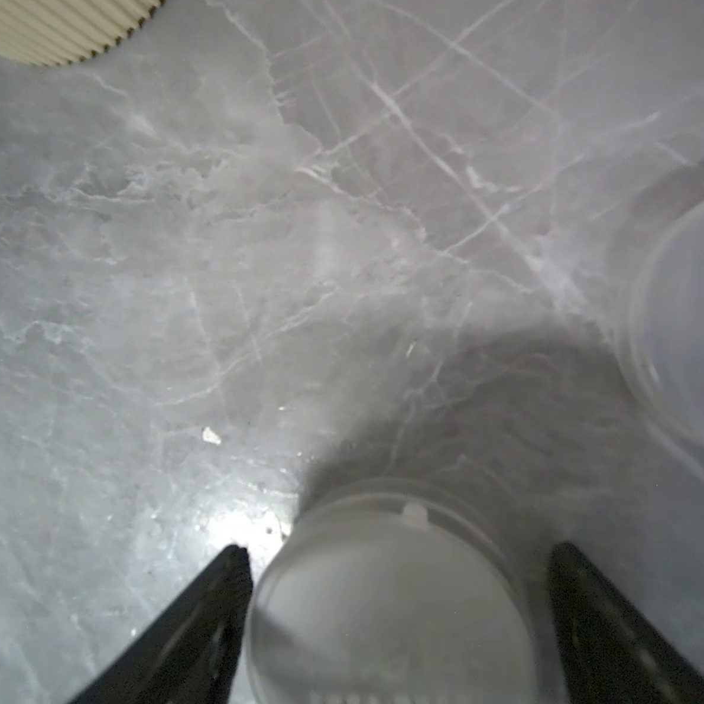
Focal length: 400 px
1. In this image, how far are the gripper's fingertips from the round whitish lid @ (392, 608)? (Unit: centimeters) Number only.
2.1
